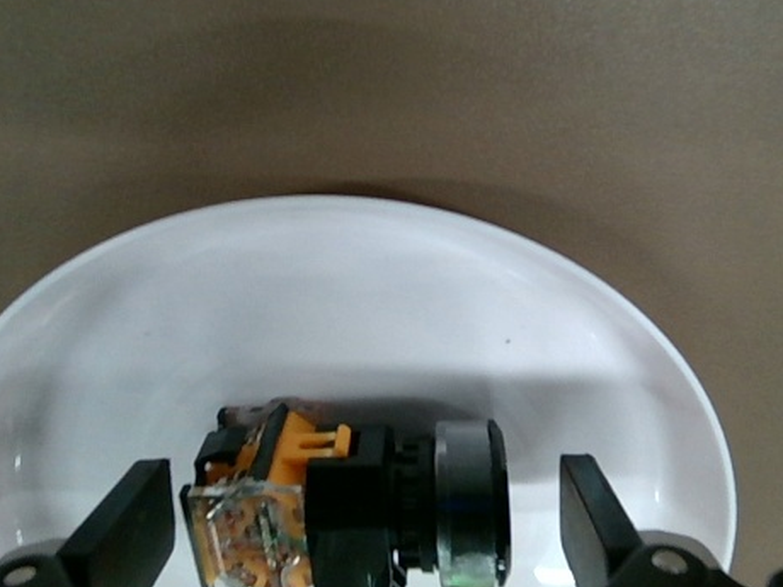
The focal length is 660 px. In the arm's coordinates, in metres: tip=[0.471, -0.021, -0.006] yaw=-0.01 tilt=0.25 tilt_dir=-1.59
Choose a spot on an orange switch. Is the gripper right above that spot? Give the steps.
Orange switch: pixel (346, 509)
Spot straight below the gripper: (365, 468)
Error right in the image ≈ -0.002 m
Error up in the image ≈ 0.014 m (as if seen from straight overhead; perspective puts the point's pixel below the landing spot)
Image right, in the arm's axes = (cos(yaw), sin(yaw)) = (cos(-0.01), sin(-0.01)) = (1.000, -0.010)
Image up, in the arm's axes = (-sin(yaw), cos(yaw)) = (0.010, 1.000)
Move = error right · image right + error up · image up = -0.002 · (1.000, -0.010) + 0.014 · (0.010, 1.000) = (-0.002, 0.014) m
Goal = tip + move = (0.471, -0.021) + (-0.002, 0.014) = (0.469, -0.007) m
Length of the move = √((-0.002)² + 0.014²) = 0.014 m
Lined up (within 0.02 m)? 0.014 < 0.02, so yes
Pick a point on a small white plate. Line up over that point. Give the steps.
Small white plate: pixel (322, 261)
Spot straight below the gripper: (365, 468)
Error right in the image ≈ -0.008 m
Error up in the image ≈ 0.058 m
Image right, in the arm's axes = (cos(yaw), sin(yaw)) = (cos(-0.01), sin(-0.01)) = (1.000, -0.010)
Image up, in the arm's axes = (-sin(yaw), cos(yaw)) = (0.010, 1.000)
Move = error right · image right + error up · image up = -0.008 · (1.000, -0.010) + 0.058 · (0.010, 1.000) = (-0.007, 0.058) m
Goal = tip + move = (0.471, -0.021) + (-0.007, 0.058) = (0.464, 0.037) m
Length of the move = √((-0.007)² + 0.058²) = 0.058 m
Already lined up (within 0.02 m)? 0.058 ≥ 0.02, so no
